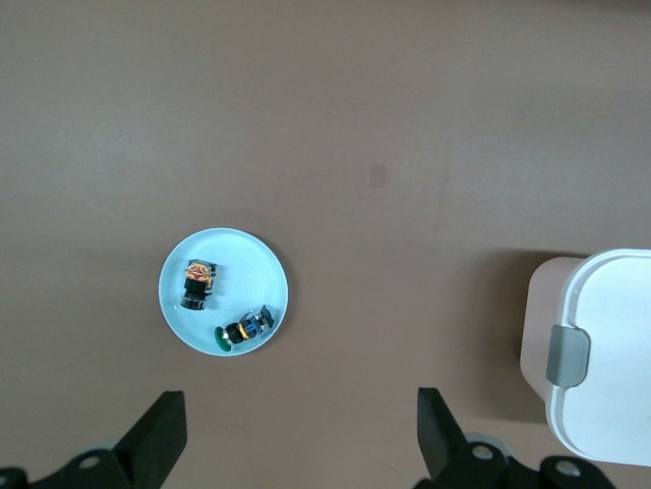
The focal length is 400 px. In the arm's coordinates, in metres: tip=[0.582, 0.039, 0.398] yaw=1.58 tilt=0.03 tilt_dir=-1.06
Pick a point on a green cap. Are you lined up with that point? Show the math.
Green cap: pixel (221, 339)
Spot straight below the gripper: (329, 262)
Offset right in the image ≈ -0.153 m
Offset up in the image ≈ -0.103 m
Image right, in the arm's axes = (cos(yaw), sin(yaw)) = (cos(1.58), sin(1.58)) = (-0.009, 1.000)
Image up, in the arm's axes = (-sin(yaw), cos(yaw)) = (-1.000, -0.009)
Move = offset right * image right + offset up * image up = -0.153 * (-0.009, 1.000) + (-0.103) * (-1.000, -0.009) = (0.104, -0.152) m
Goal = tip + move = (0.582, 0.039) + (0.104, -0.152) = (0.686, -0.113) m
Distance to move = sqrt(0.104^2 + (-0.152)^2) = 0.184 m
Lined up (within 0.02 m)? 0.184 >= 0.02, so no
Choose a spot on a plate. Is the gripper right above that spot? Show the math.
Plate: pixel (239, 267)
Spot straight below the gripper: (329, 262)
Offset right in the image ≈ -0.131 m
Offset up in the image ≈ -0.005 m
Image right, in the arm's axes = (cos(yaw), sin(yaw)) = (cos(1.58), sin(1.58)) = (-0.009, 1.000)
Image up, in the arm's axes = (-sin(yaw), cos(yaw)) = (-1.000, -0.009)
Move = offset right * image right + offset up * image up = -0.131 * (-0.009, 1.000) + (-0.005) * (-1.000, -0.009) = (0.006, -0.131) m
Goal = tip + move = (0.582, 0.039) + (0.006, -0.131) = (0.588, -0.092) m
Distance to move = sqrt(0.006^2 + (-0.131)^2) = 0.131 m
Lined up (within 0.02 m)? 0.131 >= 0.02, so no
